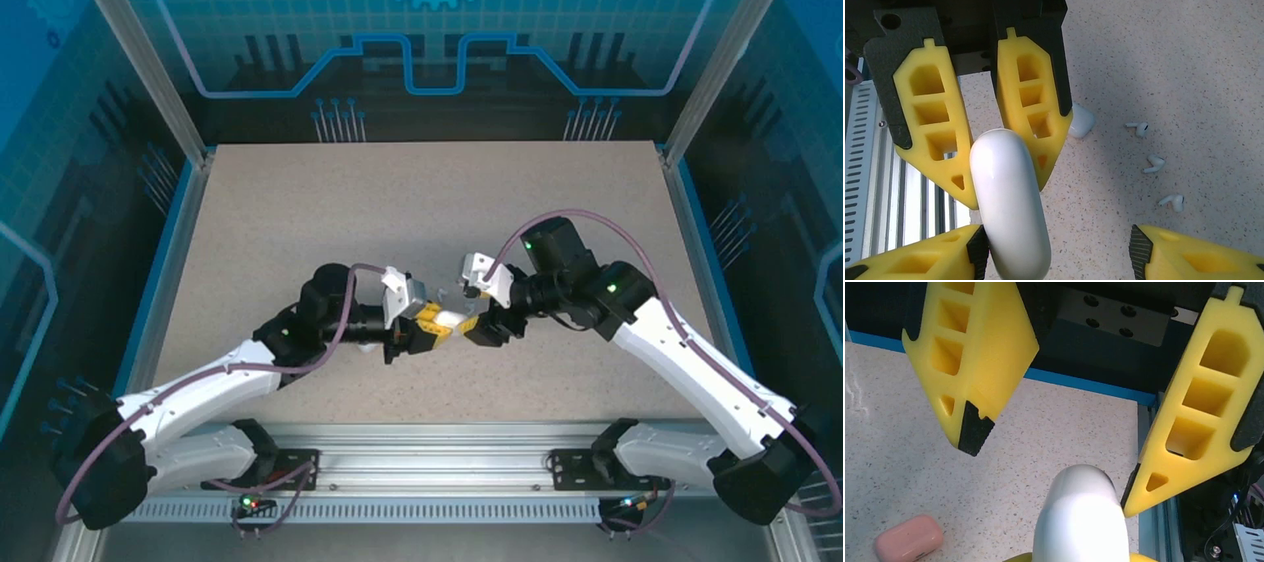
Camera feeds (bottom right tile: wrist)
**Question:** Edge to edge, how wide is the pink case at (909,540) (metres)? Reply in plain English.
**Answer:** A grasp on the pink case at (909,540) requires a jaw opening of about 0.041 m.

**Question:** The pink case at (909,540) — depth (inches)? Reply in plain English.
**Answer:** The pink case at (909,540) is at a depth of 12.4 in.

